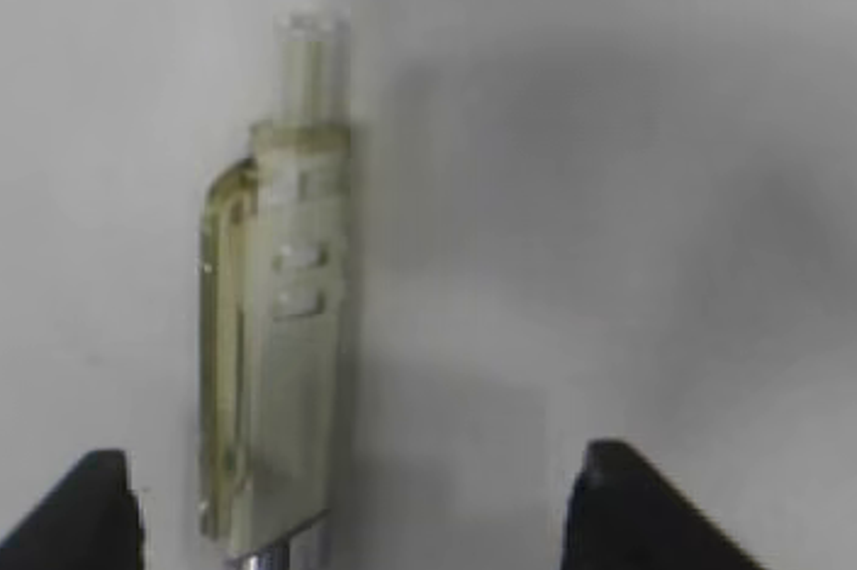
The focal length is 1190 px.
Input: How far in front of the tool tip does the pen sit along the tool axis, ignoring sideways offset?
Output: 7 mm
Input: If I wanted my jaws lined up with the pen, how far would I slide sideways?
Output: Left 7 mm
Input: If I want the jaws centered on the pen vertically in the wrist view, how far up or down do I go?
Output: Down 7 mm
